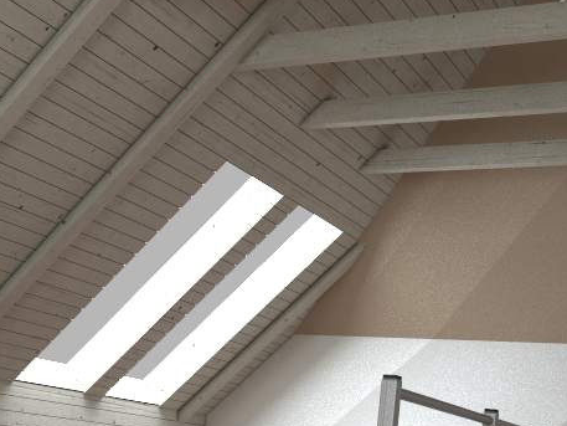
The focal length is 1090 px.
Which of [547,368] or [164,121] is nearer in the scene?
[164,121]

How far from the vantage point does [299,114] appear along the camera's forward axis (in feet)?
13.6

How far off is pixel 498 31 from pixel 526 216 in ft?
5.55

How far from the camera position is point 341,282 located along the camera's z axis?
5337 mm

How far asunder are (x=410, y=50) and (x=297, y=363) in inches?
96.4

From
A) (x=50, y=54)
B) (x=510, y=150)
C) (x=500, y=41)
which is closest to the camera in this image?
(x=50, y=54)

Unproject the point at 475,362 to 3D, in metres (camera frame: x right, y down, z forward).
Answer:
(0.90, 0.69, 5.14)

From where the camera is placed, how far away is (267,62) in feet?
11.8

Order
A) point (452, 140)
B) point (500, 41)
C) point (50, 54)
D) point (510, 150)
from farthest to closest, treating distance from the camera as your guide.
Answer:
1. point (452, 140)
2. point (510, 150)
3. point (500, 41)
4. point (50, 54)

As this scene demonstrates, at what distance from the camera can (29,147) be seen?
337 cm

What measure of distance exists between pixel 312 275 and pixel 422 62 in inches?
47.5

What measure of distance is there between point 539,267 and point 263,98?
5.43ft

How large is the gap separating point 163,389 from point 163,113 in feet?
6.55

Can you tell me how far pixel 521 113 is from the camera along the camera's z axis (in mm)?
3875

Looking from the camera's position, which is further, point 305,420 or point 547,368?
point 305,420

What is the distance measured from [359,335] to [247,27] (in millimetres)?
2228

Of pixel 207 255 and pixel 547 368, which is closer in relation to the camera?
pixel 207 255

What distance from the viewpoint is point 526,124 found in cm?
470

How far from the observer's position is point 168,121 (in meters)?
3.63

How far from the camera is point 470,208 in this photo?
4930 mm

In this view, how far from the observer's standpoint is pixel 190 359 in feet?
17.2

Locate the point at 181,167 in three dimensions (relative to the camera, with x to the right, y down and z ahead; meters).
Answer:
(-0.36, -0.16, 3.93)

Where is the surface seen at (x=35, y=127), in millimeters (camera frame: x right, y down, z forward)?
(-739, -252, 3321)
